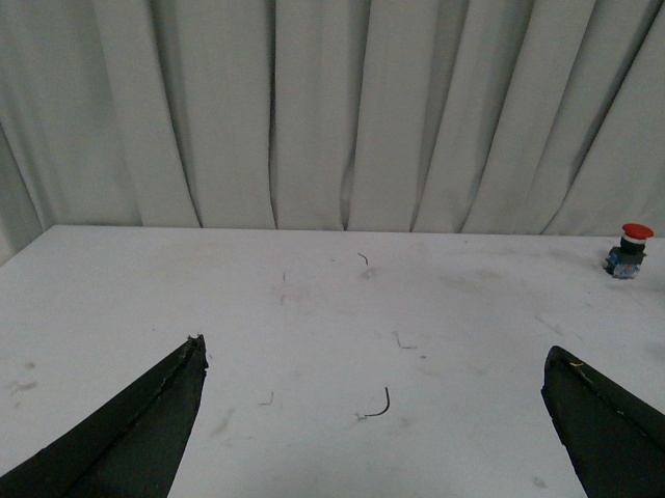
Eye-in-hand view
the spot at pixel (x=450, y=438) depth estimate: 14.6 in
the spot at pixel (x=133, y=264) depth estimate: 23.4 in
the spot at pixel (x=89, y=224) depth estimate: 27.1 in
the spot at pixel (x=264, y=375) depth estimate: 16.9 in
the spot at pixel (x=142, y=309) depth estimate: 20.3 in
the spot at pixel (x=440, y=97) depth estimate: 22.1 in
